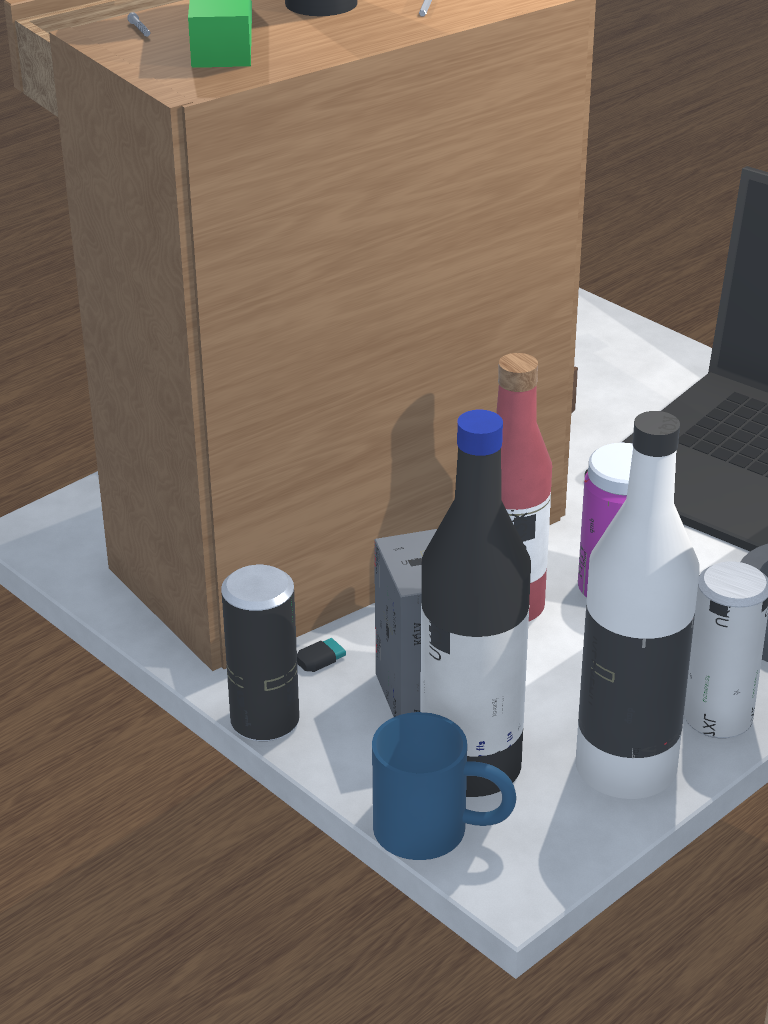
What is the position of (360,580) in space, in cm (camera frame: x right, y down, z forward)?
(-1.9, 5.6, 155.8)

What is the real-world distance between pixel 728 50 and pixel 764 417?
10.557 ft

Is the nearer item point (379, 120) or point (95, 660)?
point (379, 120)

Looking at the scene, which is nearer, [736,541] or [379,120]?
[379,120]

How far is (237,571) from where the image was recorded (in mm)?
1394

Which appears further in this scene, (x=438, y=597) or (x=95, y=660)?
(x=95, y=660)

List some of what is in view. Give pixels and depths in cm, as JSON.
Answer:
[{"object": "block", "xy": [220, 33], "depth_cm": 128.2}, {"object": "can", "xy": [726, 649], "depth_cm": 138.7}]

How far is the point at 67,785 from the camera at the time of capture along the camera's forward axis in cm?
259.2

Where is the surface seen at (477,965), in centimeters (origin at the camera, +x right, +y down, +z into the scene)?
(11.5, 55.6, 232.5)

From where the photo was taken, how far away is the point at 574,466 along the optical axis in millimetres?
1748

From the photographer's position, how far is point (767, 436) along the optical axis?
1.764 metres

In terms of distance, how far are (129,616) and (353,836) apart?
311mm

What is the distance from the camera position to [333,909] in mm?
2402

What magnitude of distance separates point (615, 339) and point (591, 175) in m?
2.322

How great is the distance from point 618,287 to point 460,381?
229.9 cm

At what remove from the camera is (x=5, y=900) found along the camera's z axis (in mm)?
2418

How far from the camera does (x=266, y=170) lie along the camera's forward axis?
1303 mm

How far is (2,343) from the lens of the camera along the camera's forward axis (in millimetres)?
3588
